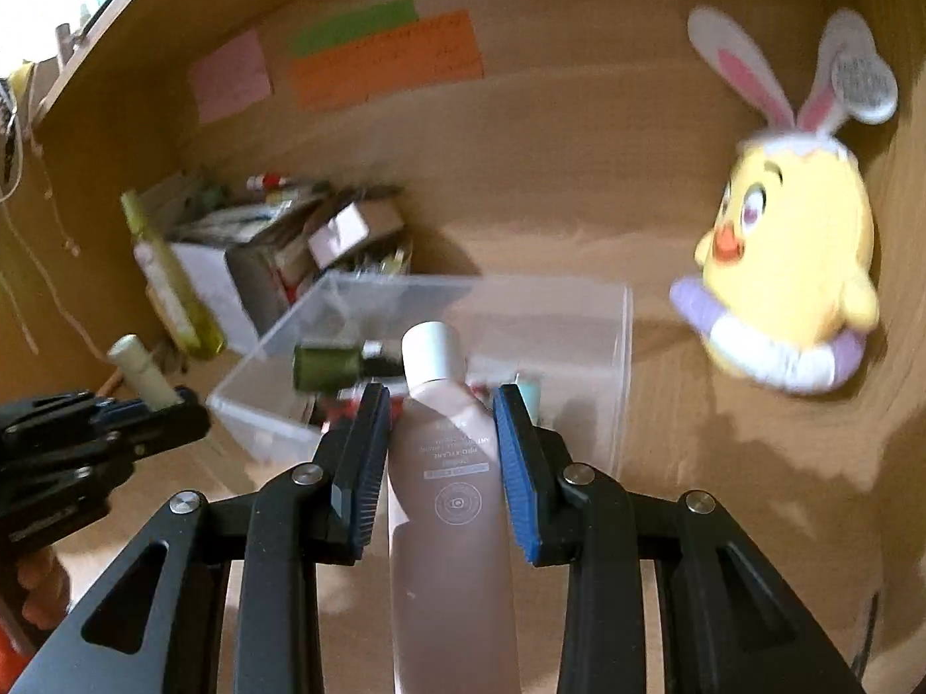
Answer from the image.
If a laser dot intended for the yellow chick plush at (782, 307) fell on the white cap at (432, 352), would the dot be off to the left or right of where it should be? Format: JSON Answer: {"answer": "left"}
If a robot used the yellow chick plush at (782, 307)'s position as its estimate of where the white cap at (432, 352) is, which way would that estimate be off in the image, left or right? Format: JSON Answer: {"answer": "right"}
